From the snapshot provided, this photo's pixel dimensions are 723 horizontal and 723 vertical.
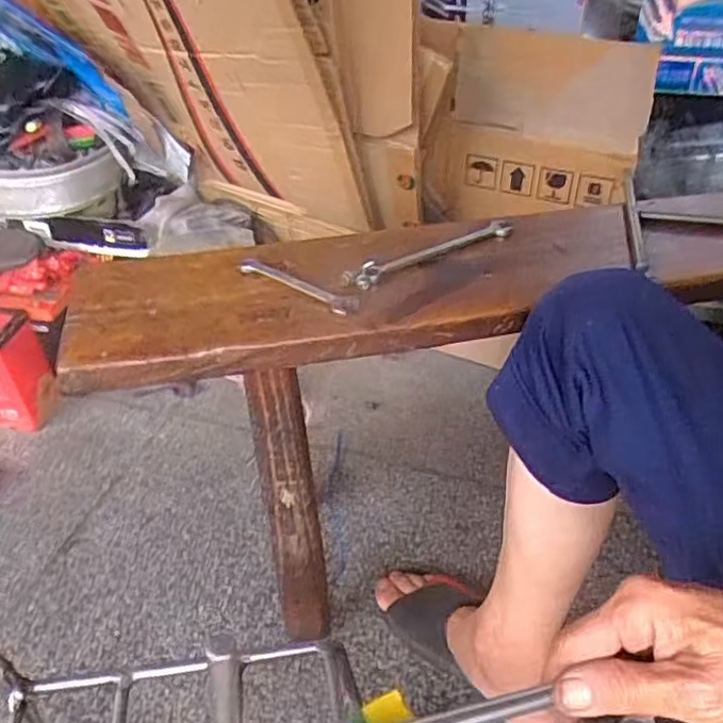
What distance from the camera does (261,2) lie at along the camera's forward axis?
0.702m

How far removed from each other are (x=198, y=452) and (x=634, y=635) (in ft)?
2.464

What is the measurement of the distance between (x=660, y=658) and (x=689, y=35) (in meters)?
0.854

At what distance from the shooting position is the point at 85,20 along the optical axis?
0.889 m

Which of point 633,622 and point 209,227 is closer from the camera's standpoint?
point 633,622

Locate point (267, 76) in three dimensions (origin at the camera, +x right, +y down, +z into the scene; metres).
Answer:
(-0.113, -0.343, 0.790)

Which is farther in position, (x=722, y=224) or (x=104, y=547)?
(x=104, y=547)

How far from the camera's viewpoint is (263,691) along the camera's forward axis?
2.261 feet

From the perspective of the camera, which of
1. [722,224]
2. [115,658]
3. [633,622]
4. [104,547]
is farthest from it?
[104,547]

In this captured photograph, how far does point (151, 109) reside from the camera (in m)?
0.994

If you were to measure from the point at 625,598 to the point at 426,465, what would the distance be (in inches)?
25.07

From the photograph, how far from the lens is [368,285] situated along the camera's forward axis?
54.3cm

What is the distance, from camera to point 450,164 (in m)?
0.925

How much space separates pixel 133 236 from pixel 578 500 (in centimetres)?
80.8

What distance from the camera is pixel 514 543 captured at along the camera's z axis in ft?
1.872

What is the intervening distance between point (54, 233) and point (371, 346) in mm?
773

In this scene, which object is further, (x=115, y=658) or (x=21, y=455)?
(x=21, y=455)

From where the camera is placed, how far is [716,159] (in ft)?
3.368

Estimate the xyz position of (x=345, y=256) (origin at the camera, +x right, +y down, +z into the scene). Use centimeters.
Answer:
(-1.4, -9.5, 59.7)

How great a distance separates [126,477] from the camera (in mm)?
925

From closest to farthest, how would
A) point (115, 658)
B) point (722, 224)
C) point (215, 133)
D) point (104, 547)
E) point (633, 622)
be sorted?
1. point (633, 622)
2. point (722, 224)
3. point (115, 658)
4. point (104, 547)
5. point (215, 133)

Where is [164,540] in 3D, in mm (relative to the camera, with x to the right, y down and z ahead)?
(-250, 227, 842)

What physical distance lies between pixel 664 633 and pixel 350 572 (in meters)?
0.546
